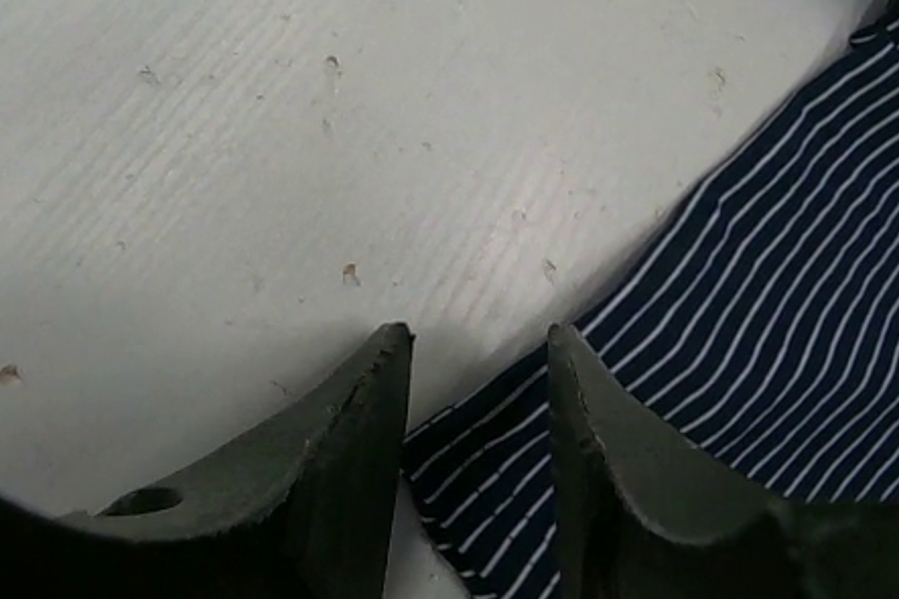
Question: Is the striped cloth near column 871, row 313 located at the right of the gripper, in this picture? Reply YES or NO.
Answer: YES

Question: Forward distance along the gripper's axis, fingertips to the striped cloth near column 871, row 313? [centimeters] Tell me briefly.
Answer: Approximately 4.3 centimeters.

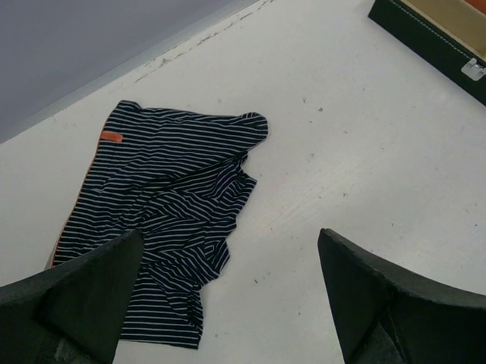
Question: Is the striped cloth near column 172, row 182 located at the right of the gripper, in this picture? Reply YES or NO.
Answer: NO

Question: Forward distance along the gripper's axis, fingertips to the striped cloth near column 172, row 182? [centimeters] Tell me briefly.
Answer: Approximately 18.1 centimeters.

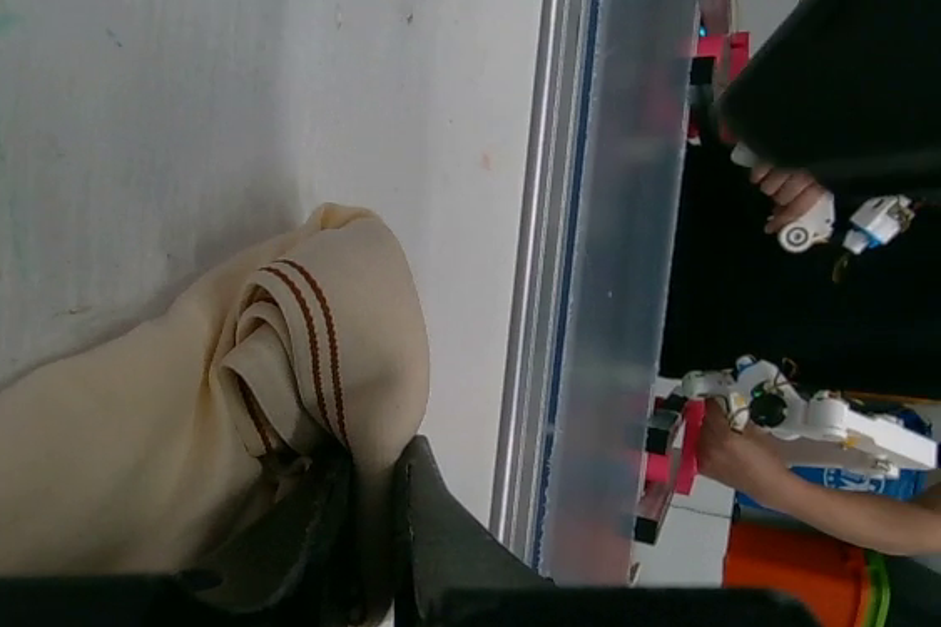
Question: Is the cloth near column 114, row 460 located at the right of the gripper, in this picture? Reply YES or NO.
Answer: NO

